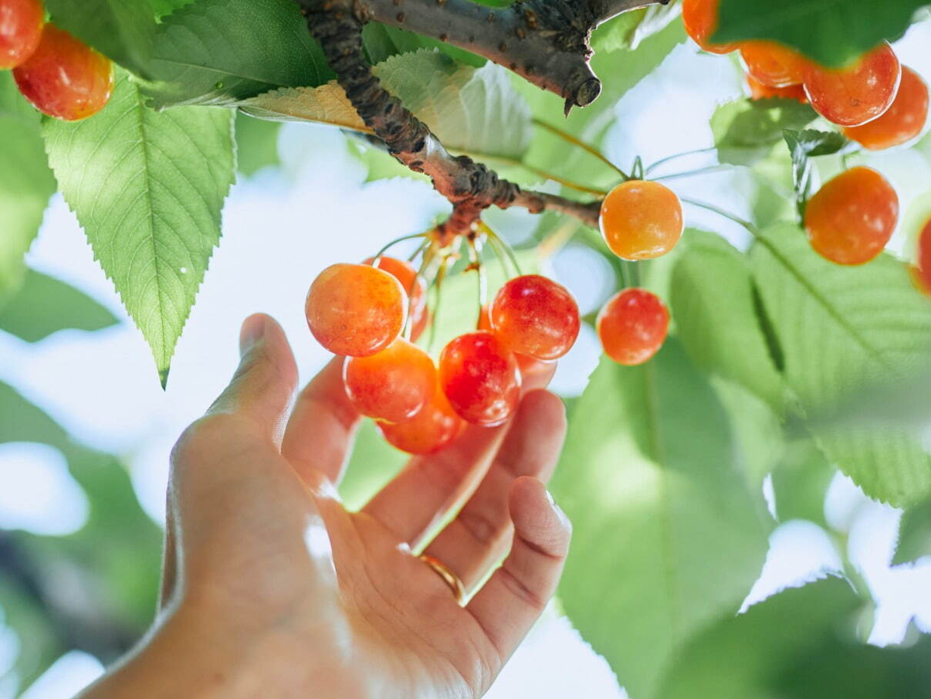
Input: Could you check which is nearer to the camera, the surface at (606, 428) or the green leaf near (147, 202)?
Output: green leaf near (147, 202)
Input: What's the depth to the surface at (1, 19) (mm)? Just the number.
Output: 269
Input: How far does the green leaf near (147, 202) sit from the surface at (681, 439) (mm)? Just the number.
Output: 220
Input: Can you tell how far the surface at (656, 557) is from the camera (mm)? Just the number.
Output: 449
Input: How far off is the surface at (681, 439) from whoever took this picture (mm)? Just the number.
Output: 460
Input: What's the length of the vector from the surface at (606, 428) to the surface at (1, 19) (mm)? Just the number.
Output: 270
